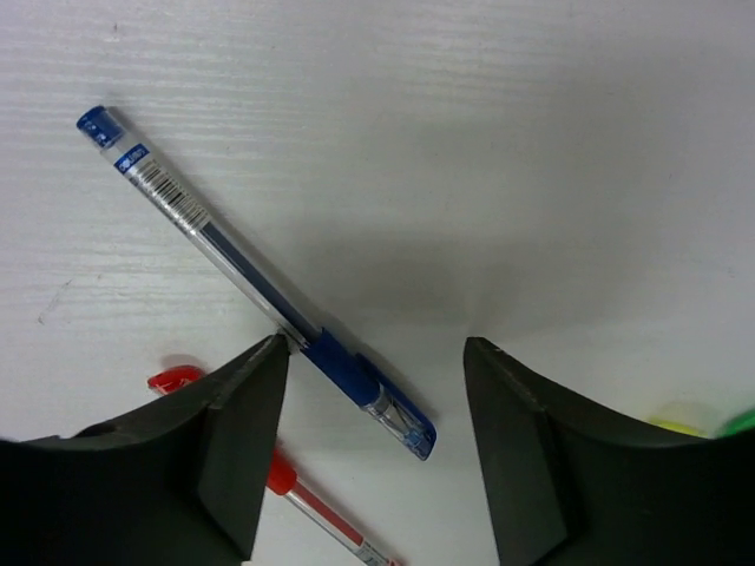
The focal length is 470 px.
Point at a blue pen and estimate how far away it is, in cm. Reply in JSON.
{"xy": [355, 374], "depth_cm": 14.7}
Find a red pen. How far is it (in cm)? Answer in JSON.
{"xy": [284, 482], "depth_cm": 16.9}
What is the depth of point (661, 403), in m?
0.17
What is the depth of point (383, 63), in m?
0.11
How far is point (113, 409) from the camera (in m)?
0.16
